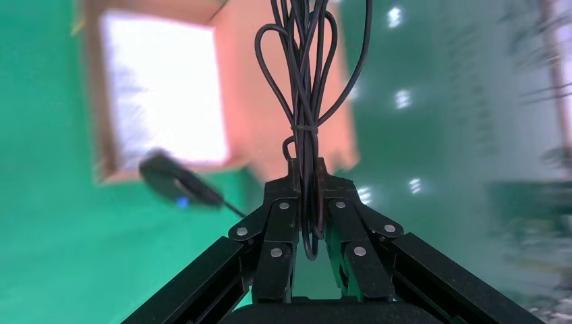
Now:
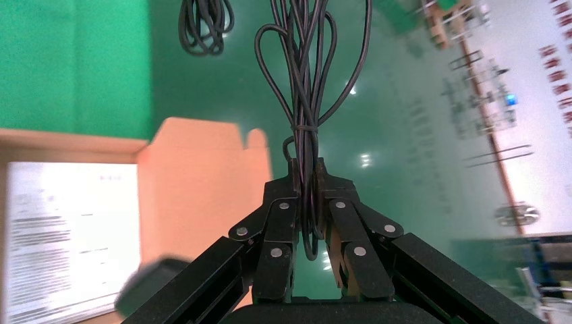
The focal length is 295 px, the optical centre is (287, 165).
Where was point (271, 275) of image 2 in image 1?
on the gripper
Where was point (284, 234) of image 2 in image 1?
on the gripper
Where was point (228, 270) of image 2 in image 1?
on the gripper
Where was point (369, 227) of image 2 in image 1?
on the gripper
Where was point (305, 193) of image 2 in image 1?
on the gripper
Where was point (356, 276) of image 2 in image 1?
on the gripper
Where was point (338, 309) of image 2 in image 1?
on the gripper
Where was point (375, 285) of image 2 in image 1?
on the gripper
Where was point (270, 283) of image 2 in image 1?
on the gripper
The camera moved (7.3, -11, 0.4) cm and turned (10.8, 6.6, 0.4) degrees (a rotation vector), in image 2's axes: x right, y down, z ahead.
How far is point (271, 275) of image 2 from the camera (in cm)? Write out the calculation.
In image 1: it moves with the camera, so can't triangulate
Depth by eye ≈ 8.1 cm
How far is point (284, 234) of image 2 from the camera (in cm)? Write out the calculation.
In image 1: it moves with the camera, so can't triangulate
Depth by eye ≈ 9.9 cm
